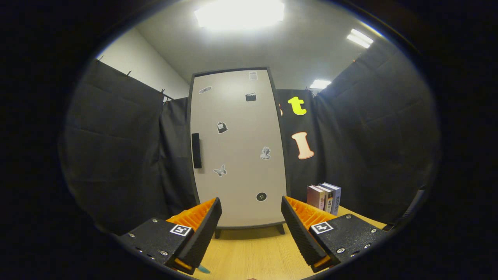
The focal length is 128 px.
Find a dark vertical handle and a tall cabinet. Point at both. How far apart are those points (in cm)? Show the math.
Dark vertical handle: pixel (196, 150), depth ≈ 41.6 cm
Tall cabinet: pixel (236, 147), depth ≈ 43.3 cm
Offset across the image ≈ 14.2 cm
Depth offset = 43.3 − 41.6 = 1.7 cm
Distance = √(offset across the image² + depth offset²) = √(14.2² + 1.7²) = 14.3 cm
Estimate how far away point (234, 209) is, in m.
0.405
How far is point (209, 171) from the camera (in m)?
0.419
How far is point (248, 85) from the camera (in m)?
0.462
